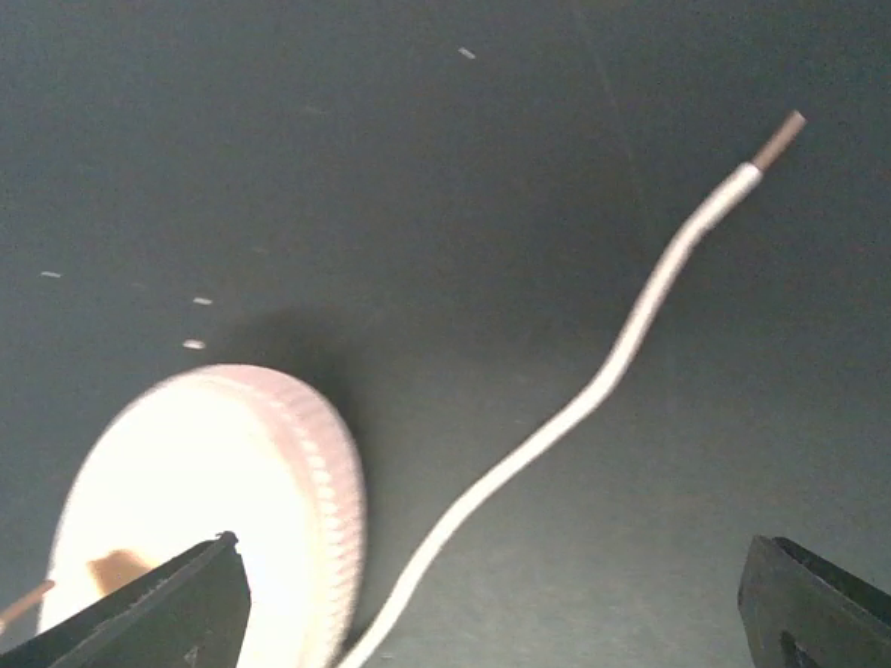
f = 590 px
If the brown-tipped aglet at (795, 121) and the ribbed white sole traded places in a tray, with the brown-tipped aglet moving to where the ribbed white sole is, which way in the image would the brown-tipped aglet move, right or left? left
Suppose someone mistakenly exchanged the positions of the brown-tipped aglet and the ribbed white sole. Would the brown-tipped aglet end up on the right or left of the ribbed white sole from this camera's view? left
If a horizontal line sweeps down the photo from its top edge, which would it touch first, the ribbed white sole or the brown-tipped aglet? the brown-tipped aglet
